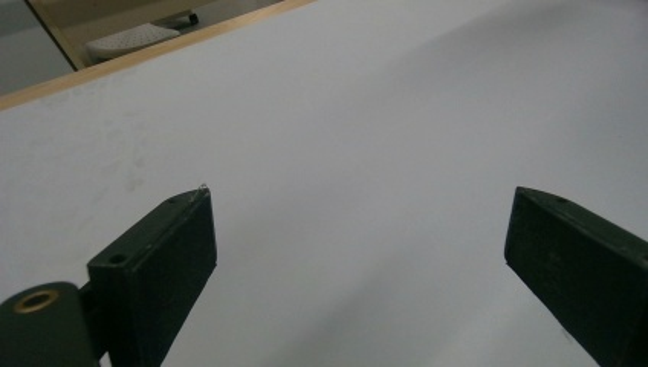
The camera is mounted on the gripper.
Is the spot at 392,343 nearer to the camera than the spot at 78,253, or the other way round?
the spot at 392,343

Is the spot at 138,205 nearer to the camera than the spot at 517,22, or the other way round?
the spot at 138,205

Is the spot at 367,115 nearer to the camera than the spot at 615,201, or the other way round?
the spot at 615,201

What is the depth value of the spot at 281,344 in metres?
0.149 m

